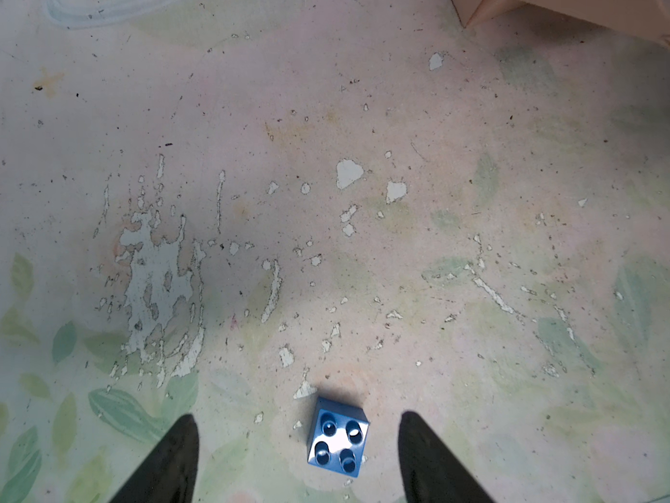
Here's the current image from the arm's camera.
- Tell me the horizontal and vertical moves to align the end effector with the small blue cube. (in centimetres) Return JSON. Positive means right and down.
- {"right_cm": 2.8, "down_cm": 10.3}
